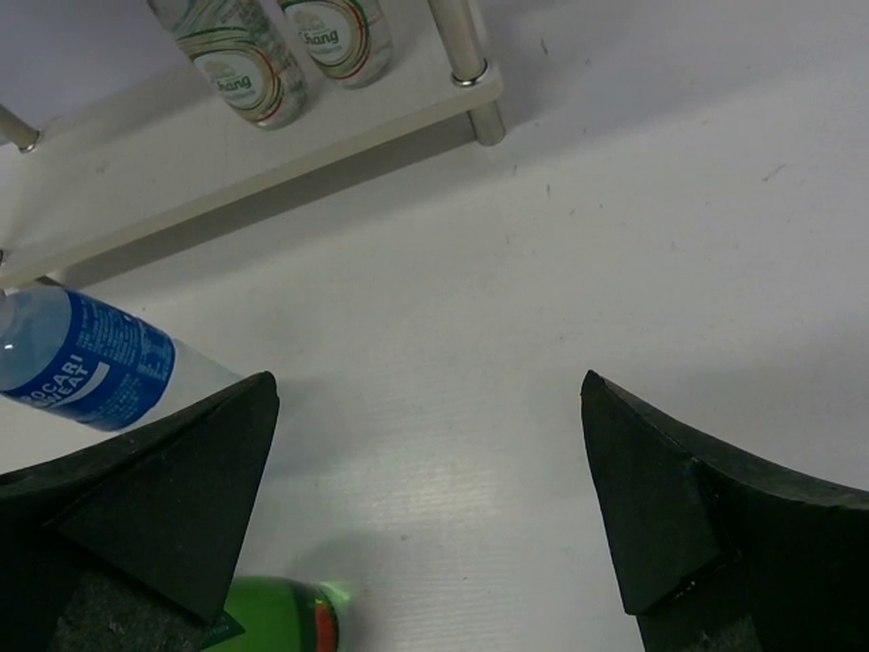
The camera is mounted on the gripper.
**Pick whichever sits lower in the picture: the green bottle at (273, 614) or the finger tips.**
The green bottle at (273, 614).

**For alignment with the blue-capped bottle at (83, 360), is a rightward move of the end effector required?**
No.

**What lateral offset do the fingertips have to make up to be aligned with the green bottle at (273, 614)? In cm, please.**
7.9 cm to the left.

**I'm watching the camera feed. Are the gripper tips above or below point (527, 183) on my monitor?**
Below.

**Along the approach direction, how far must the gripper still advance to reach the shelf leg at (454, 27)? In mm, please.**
About 290 mm.

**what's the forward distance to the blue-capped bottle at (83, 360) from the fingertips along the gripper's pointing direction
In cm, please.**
About 7.4 cm.

